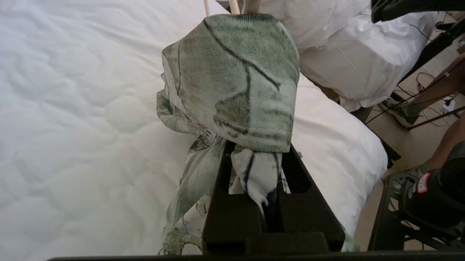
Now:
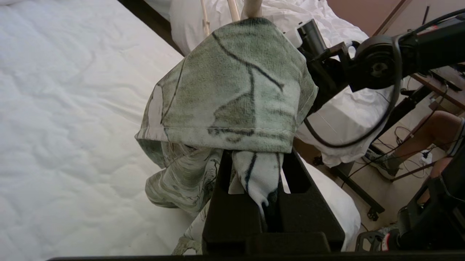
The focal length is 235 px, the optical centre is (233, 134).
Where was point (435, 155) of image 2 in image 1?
[457, 103]
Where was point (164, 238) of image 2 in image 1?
[172, 176]
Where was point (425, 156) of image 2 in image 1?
[447, 104]
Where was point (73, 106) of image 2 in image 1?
[52, 28]
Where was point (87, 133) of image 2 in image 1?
[72, 60]
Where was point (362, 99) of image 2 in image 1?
[393, 31]
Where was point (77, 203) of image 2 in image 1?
[67, 138]
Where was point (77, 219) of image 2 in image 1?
[68, 155]
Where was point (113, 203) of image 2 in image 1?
[110, 138]
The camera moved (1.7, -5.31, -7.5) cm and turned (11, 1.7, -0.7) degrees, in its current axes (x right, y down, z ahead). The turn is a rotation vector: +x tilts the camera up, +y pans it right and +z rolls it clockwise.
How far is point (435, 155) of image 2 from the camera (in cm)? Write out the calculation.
Match in image 1: (457, 103)
Lens distortion: small
Corrected for the turn = (457, 103) rotated by (-11, -1.7, 0.7) degrees = (443, 151)
Shift in x = 443 − 435 = 8 px, too small to triangulate
Depth by eye ≈ 218.5 cm
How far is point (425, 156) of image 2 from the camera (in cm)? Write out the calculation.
Match in image 1: (447, 104)
Lens distortion: small
Corrected for the turn = (447, 104) rotated by (-11, -1.7, 0.7) degrees = (434, 152)
Shift in x = 434 − 425 = 9 px, too small to triangulate
Depth by eye ≈ 211.6 cm
